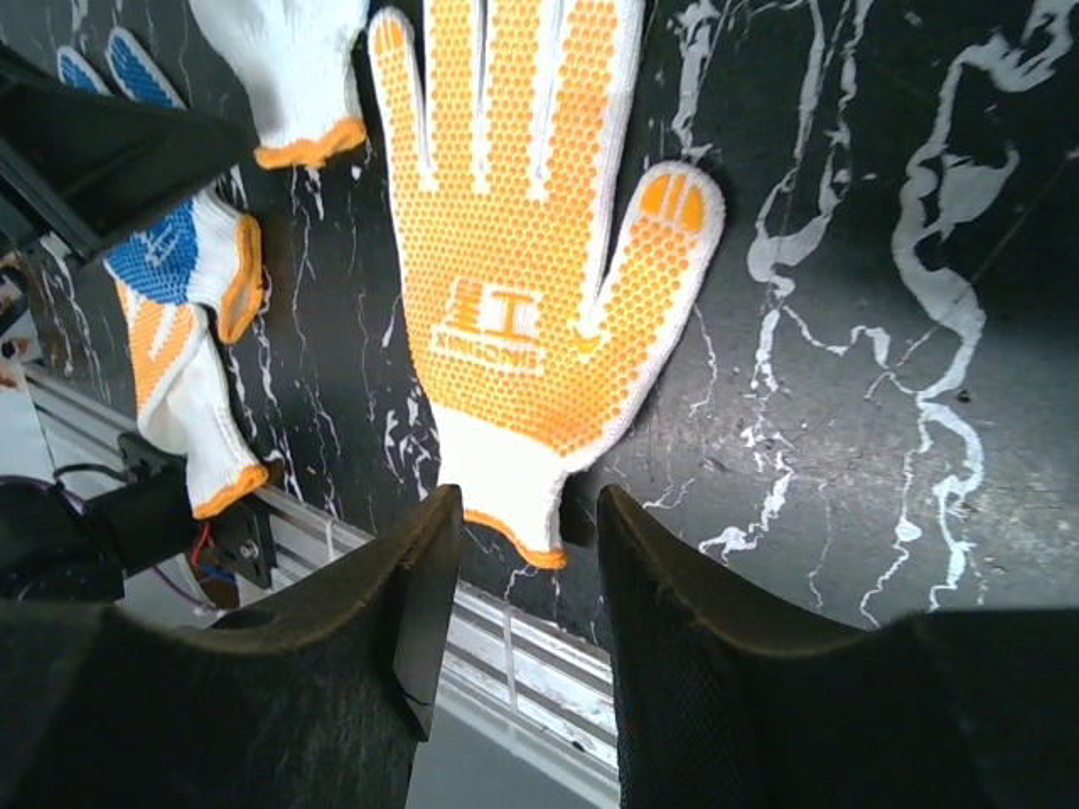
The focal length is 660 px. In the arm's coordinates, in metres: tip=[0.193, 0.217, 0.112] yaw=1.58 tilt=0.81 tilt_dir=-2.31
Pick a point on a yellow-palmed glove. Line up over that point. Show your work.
Yellow-palmed glove: at (508, 253)
Going straight down, the gripper lands at: (713, 390)
Offset right in the picture ~ -0.079 m
Offset up in the picture ~ 0.041 m
Picture right, in the arm's axes = (cos(yaw), sin(yaw)) = (cos(1.58), sin(1.58)) = (-0.009, 1.000)
Picture up, in the arm's axes = (-sin(yaw), cos(yaw)) = (-1.000, -0.009)
Move = offset right * picture right + offset up * picture up = -0.079 * (-0.009, 1.000) + 0.041 * (-1.000, -0.009) = (-0.040, -0.079) m
New position = tip + move = (0.193, 0.217) + (-0.040, -0.079) = (0.153, 0.138) m
Length of the move = sqrt((-0.040)**2 + (-0.079)**2) = 0.089 m
Lined up before moving (within 0.02 m)? 0.089 >= 0.02, so no
